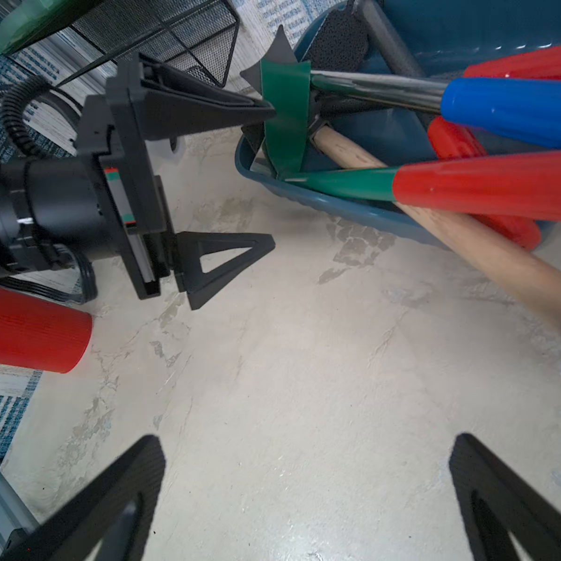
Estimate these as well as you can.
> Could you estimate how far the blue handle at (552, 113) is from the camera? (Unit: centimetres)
Somewhere near 15.0cm.
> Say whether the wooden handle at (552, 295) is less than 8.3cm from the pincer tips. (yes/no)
no
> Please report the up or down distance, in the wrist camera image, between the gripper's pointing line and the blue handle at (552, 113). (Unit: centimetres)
Nudge it 8.6cm up.
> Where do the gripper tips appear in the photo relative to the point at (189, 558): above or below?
The gripper tips appear above the point at (189, 558) in the photo.
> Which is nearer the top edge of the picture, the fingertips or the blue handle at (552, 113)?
The blue handle at (552, 113) is nearer the top of the picture than the fingertips.
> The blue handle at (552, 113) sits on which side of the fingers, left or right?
Right!
